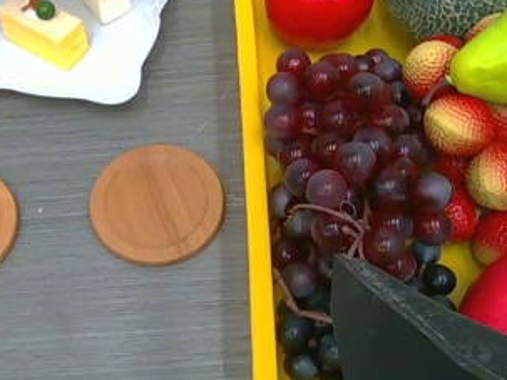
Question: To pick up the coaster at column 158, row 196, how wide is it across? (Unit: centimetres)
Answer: 8.8 cm.

